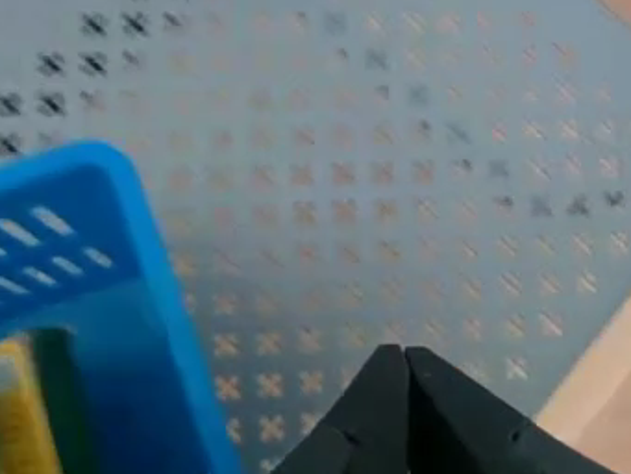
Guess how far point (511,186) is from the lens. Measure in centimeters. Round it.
Around 16 cm.
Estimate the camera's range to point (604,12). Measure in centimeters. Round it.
Close to 17 cm.
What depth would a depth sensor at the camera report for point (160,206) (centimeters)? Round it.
The camera is 16 cm from point (160,206).
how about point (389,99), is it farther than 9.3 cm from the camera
Yes.
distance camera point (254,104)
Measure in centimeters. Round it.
The depth is 16 cm.
